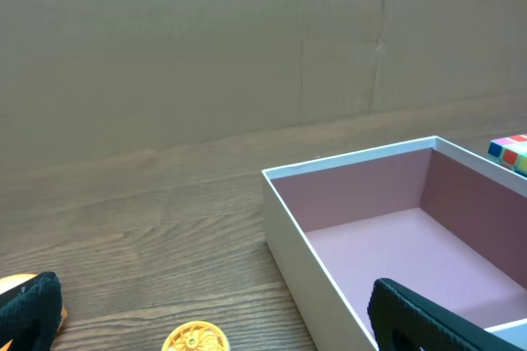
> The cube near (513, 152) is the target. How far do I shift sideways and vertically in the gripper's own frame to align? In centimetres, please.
Right by 33 centimetres and down by 6 centimetres.
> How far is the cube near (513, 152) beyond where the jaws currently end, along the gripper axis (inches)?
10 inches.
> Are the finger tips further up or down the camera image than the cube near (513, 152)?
Down.
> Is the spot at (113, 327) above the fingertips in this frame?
No.
